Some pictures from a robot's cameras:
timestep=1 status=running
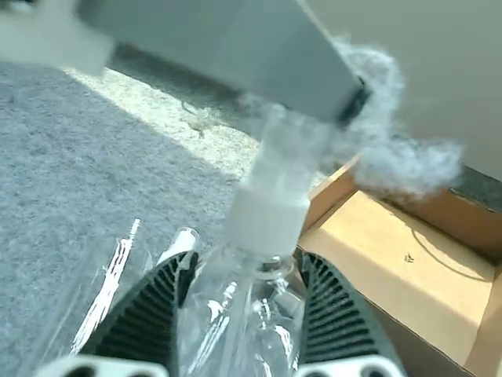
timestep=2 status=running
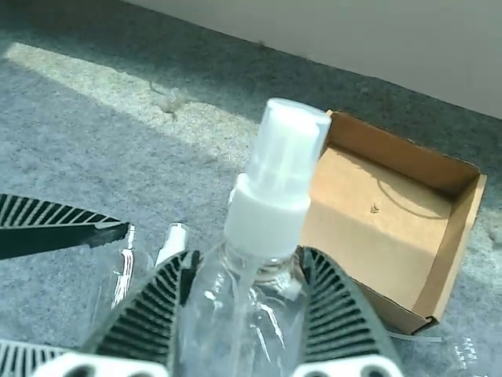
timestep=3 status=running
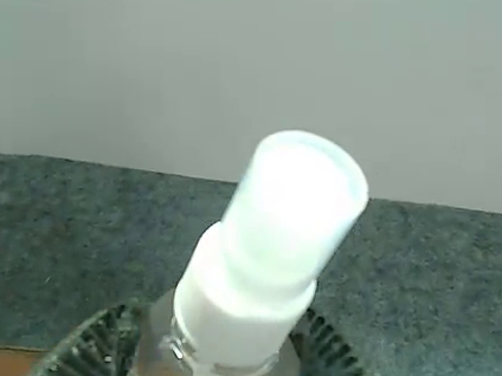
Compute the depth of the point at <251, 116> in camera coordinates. 26.5 cm
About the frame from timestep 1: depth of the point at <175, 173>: 33.0 cm
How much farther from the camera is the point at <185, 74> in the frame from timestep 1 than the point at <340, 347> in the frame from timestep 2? 41.3 cm
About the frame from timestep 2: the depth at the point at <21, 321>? 26.5 cm
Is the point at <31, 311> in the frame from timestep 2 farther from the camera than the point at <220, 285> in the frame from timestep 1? yep
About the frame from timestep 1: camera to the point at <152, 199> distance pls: 30.0 cm
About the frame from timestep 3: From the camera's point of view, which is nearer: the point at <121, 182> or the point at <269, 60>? the point at <269, 60>
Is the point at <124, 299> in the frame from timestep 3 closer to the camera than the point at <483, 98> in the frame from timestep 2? yep
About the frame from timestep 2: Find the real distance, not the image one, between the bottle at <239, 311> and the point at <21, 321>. 24.5 cm
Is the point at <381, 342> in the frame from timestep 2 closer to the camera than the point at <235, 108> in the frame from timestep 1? yep
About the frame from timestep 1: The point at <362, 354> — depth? 7.6 cm
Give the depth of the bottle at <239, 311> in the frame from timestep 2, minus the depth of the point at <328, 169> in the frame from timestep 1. -27.1 cm
